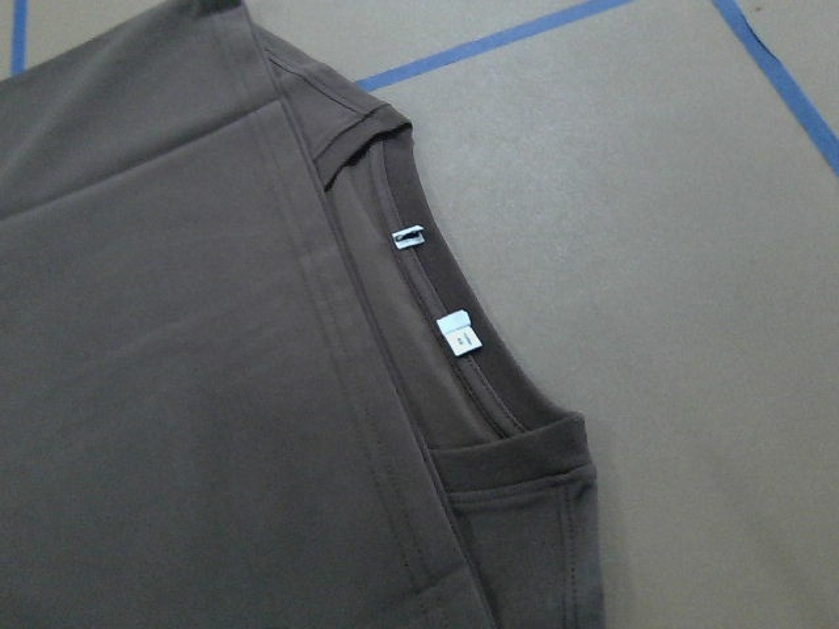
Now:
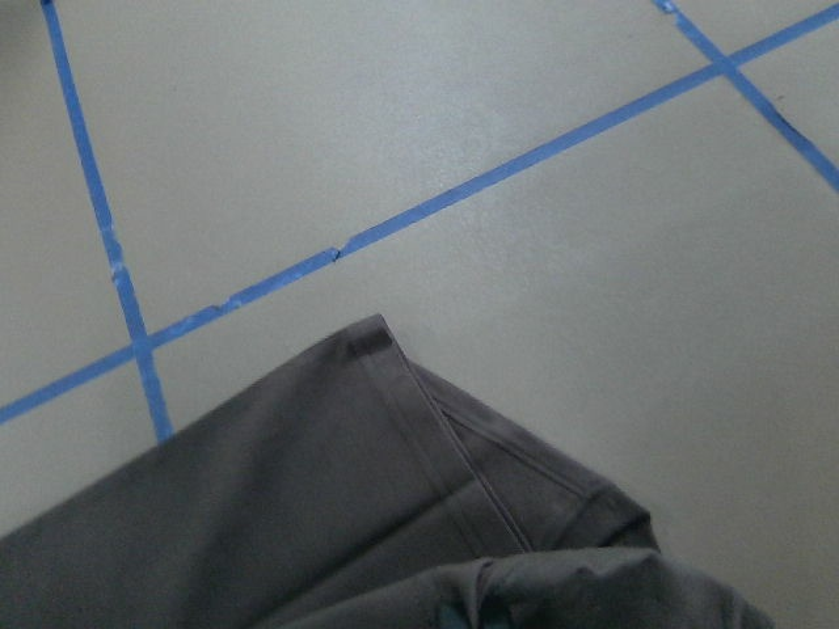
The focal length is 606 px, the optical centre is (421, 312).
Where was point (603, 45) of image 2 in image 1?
out of view
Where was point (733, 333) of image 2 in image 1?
[624, 255]
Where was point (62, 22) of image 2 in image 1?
out of view
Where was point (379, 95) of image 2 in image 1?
out of view
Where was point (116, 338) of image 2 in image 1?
out of view
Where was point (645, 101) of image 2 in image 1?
out of view
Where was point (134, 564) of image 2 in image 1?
out of view
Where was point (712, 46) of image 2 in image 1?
out of view
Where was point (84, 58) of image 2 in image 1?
out of view
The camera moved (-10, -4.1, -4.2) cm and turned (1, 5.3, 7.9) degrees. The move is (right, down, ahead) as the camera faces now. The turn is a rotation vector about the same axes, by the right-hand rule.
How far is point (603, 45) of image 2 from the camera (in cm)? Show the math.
Match in image 1: out of view, so can't triangulate
Estimated depth ~ 39.8 cm
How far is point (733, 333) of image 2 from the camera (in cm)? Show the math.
Match in image 1: (624, 255)
Lens distortion: small
With the camera's turn undone = (624, 255) rotated by (-1, -5.3, -7.9) degrees = (555, 244)
Shift in x = 555 - 733 = -178 px
Pixels from centre = 555 - 421 = 134 px
Depth = (focal length * move right - pixels from centre * move ahead) / shift = (606 * (-10) - 134 * (-4.2)) / (-178) = (-6060 - (-562.8)) / (-178) = -5497.2 / (-178) = 30.9 cm
